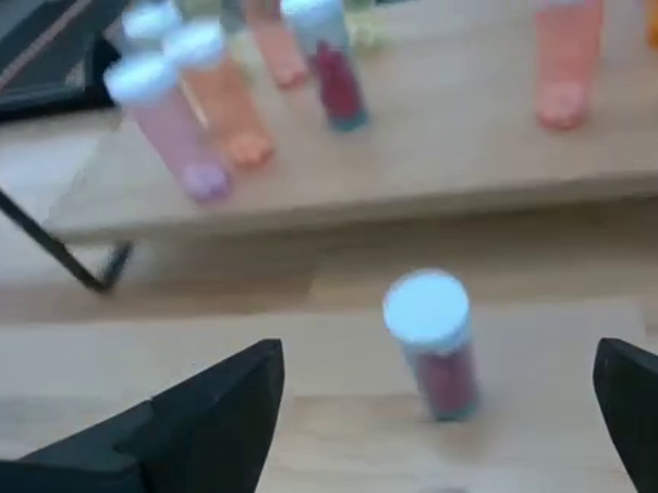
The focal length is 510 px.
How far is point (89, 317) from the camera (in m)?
0.280
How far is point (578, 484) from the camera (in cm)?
17.8
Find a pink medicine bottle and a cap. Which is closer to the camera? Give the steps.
Pink medicine bottle: at (140, 76), depth ≈ 20.1 cm
Cap: at (425, 302), depth ≈ 16.2 cm
Depths: 16.2 < 20.1
Answer: cap
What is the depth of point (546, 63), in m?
0.204
